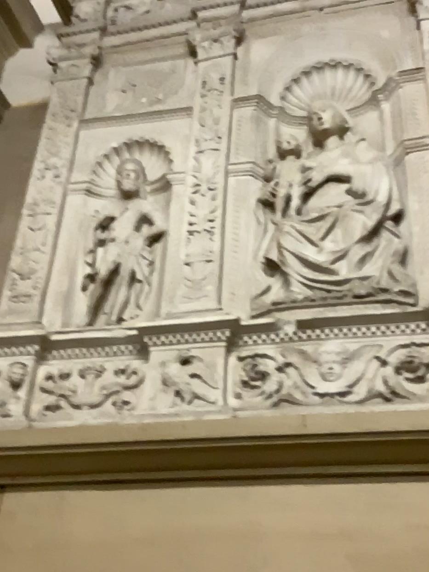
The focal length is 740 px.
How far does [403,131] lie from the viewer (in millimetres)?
2330

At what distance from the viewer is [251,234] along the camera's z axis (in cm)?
224

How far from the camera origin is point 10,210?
281 centimetres

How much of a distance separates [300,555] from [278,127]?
4.60ft

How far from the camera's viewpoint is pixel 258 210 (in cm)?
229

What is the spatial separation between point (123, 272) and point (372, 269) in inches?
30.0

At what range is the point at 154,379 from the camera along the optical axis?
200cm

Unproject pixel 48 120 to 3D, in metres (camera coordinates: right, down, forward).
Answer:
(-0.61, -0.61, 2.72)

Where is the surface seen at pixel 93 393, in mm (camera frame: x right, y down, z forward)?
(-336, 296, 2051)

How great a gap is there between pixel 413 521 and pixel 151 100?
175 cm

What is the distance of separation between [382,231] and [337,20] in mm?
987

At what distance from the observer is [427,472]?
5.43ft

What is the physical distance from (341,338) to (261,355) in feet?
0.70

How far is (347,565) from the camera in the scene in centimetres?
160

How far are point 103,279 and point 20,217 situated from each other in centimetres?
47

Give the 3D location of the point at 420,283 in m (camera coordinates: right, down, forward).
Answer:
(0.55, -0.01, 1.99)

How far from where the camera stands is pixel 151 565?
5.62 ft

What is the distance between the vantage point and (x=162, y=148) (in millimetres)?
2559
